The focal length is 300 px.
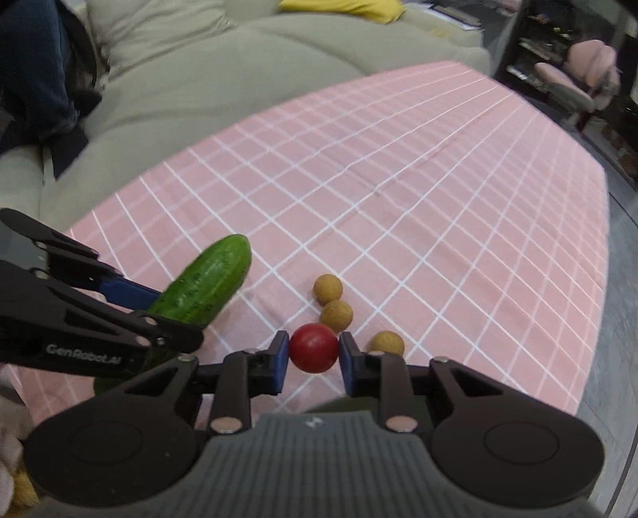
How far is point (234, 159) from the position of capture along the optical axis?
1.153 ft

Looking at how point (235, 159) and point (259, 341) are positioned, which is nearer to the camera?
point (259, 341)

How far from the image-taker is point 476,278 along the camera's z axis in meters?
0.280

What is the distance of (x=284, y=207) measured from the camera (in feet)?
1.024

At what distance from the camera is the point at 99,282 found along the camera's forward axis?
147 mm

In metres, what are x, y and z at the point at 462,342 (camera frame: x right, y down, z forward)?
(0.134, 0.067, 0.244)

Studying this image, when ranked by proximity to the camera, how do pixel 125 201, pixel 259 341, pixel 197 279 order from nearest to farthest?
pixel 197 279
pixel 259 341
pixel 125 201

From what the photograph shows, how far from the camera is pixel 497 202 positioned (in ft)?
1.131

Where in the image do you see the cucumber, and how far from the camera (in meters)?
(206, 287), 0.170 meters

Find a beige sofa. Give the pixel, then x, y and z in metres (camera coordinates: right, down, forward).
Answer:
[199, 79], at (-0.238, -0.384, 0.483)

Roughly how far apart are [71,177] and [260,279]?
1.300 feet

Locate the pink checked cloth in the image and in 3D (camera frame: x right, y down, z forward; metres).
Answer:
(399, 199), at (0.096, -0.080, 0.329)

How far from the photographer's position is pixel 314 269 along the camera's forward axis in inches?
10.81

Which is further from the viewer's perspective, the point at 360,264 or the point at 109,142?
the point at 109,142

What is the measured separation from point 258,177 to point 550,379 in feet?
1.306

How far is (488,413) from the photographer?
0.053m

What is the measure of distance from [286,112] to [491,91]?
1.917 feet

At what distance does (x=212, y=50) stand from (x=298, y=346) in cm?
77.7

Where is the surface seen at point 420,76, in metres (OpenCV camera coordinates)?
(0.243, -0.448, 0.559)

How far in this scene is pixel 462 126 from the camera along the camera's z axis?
1.451 feet

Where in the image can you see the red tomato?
[313, 347]
